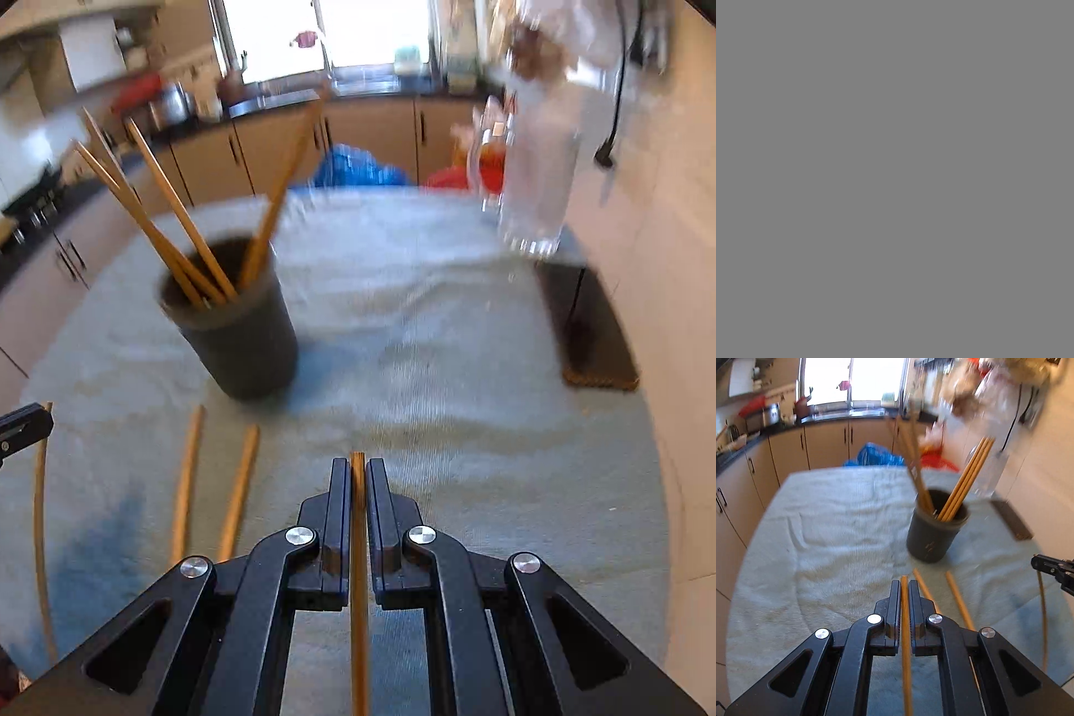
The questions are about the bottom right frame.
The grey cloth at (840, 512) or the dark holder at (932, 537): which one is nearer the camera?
dark holder

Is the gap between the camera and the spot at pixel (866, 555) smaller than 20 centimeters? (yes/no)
no

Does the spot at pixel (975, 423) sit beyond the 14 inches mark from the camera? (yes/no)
yes

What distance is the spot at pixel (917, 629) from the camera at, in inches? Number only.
2.9

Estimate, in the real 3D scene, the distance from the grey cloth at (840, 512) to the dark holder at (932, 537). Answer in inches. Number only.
8.4

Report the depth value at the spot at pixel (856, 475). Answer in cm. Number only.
47.0

